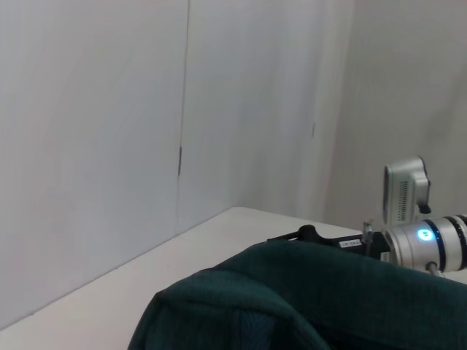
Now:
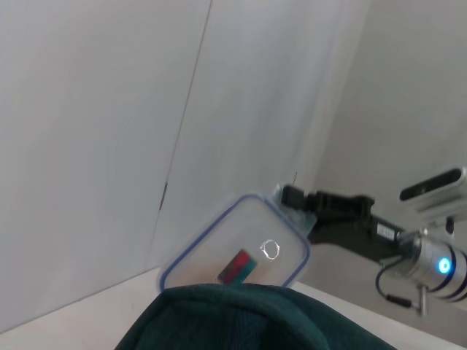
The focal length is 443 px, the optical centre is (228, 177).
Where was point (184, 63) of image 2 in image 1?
[175, 20]
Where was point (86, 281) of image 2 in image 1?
[119, 250]
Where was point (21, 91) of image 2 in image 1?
[14, 67]
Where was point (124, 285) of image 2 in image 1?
[157, 250]
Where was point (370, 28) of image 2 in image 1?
out of view
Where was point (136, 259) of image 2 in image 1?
[165, 224]
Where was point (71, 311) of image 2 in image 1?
[110, 279]
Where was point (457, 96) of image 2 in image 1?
out of view
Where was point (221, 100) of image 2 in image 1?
[220, 54]
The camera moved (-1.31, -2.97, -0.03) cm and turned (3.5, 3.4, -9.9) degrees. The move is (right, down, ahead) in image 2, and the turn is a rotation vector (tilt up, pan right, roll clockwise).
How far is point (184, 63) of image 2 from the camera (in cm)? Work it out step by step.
In image 1: (175, 20)
Lens distortion: small
Corrected for the turn = (175, 20) rotated by (-3.5, -3.4, 9.9) degrees = (175, 40)
Disparity in y = 40 - 63 = -23 px
Pixels from centre = 40 - 177 = -137 px
Depth = (focal length * move down - pixels from centre * move ahead) / disparity = (443 * (-2.97) - (-137) * (-0.03)) / (-23) = (-1315.71 - 4.11) / (-23) = -1319.82 / (-23) = 57.4 cm
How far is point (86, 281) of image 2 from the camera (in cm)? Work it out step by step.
In image 1: (119, 250)
Lens distortion: small
Corrected for the turn = (119, 250) rotated by (-3.5, -3.4, 9.9) degrees = (76, 257)
Disparity in y = 257 - 281 = -24 px
Pixels from centre = 257 - 177 = 80 px
Depth = (focal length * move down - pixels from centre * move ahead) / disparity = (443 * (-2.97) - 80 * (-0.03)) / (-24) = (-1315.71 - (-2.4)) / (-24) = -1313.31 / (-24) = 54.7 cm
